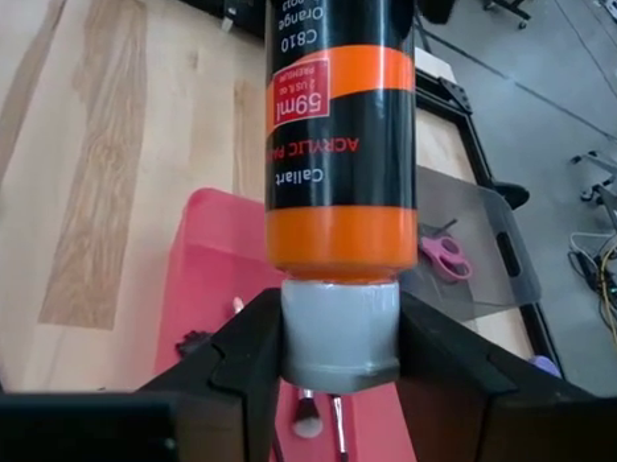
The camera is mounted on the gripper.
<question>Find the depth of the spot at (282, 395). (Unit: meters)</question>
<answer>0.334 m.</answer>
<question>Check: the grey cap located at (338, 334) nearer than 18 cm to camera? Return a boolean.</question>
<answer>True</answer>
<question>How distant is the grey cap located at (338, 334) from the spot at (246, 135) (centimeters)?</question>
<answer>39.8 cm.</answer>
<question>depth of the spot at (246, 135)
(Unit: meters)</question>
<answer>0.456 m.</answer>
